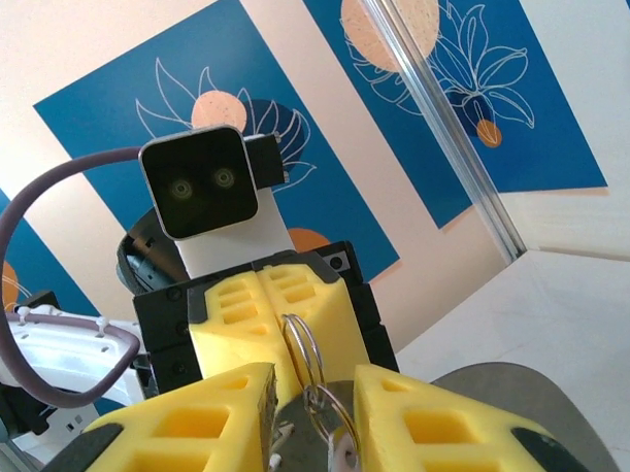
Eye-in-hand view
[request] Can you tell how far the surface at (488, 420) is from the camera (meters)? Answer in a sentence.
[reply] From where the picture was taken, the surface at (488, 420) is about 0.066m away.
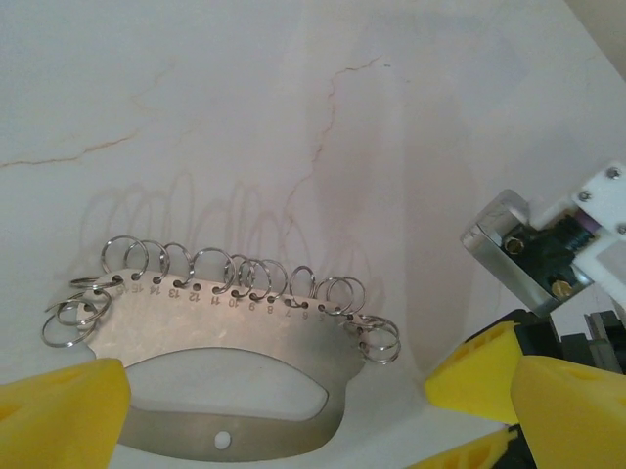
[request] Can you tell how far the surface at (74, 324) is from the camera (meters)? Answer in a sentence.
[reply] From where the picture was taken, the surface at (74, 324) is about 0.174m away.
